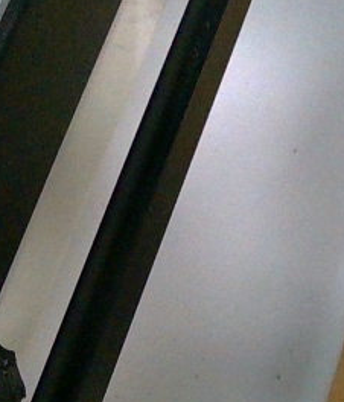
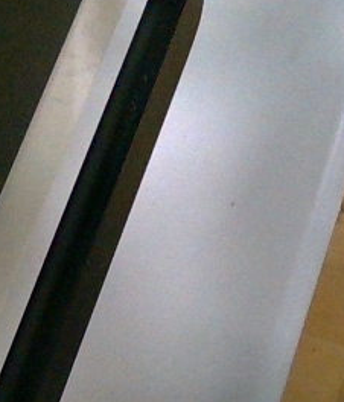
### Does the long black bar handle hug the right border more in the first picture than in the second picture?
Yes

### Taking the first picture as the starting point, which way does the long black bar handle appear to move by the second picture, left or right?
Left

